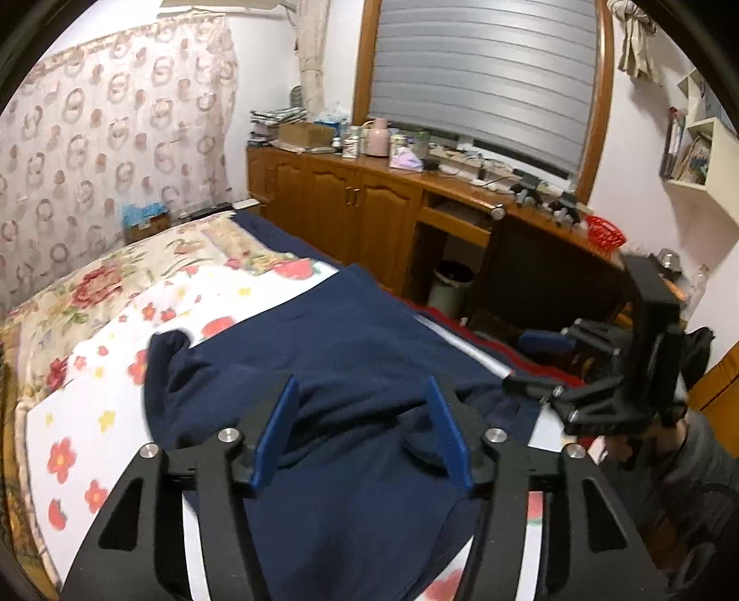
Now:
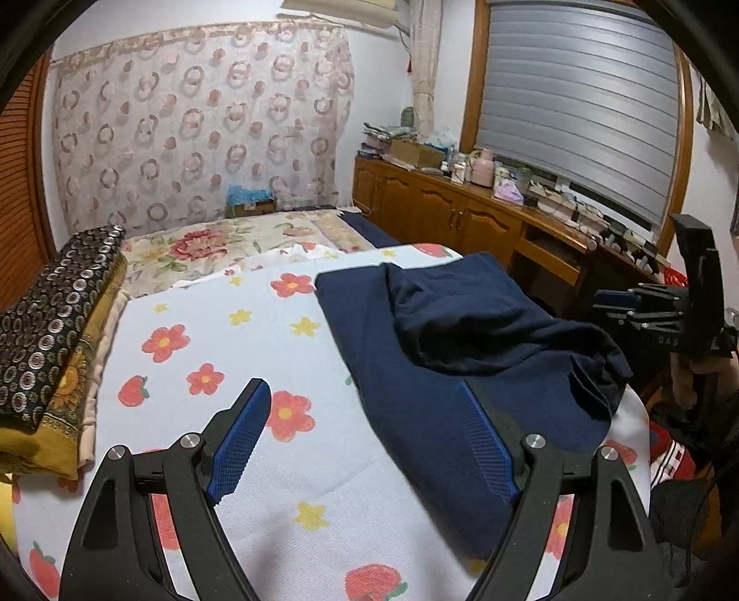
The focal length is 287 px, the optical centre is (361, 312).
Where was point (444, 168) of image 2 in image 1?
[335, 144]
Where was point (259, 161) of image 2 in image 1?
[148, 173]
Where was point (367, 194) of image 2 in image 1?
[261, 184]
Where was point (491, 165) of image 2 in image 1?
[385, 134]
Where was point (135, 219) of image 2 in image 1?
[41, 266]
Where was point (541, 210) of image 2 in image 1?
[444, 172]
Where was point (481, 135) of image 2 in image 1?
[374, 104]
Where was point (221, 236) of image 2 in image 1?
[116, 270]
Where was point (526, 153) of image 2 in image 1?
[423, 116]
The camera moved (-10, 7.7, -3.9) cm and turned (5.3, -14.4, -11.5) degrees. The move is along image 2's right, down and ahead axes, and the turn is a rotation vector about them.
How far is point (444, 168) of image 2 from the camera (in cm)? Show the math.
Match in image 1: (335, 144)
Lens distortion: too large to triangulate
Estimated depth ≈ 157.8 cm
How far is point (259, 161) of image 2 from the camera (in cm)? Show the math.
Match in image 1: (148, 173)
Lens distortion: too large to triangulate
Estimated depth ≈ 167.9 cm
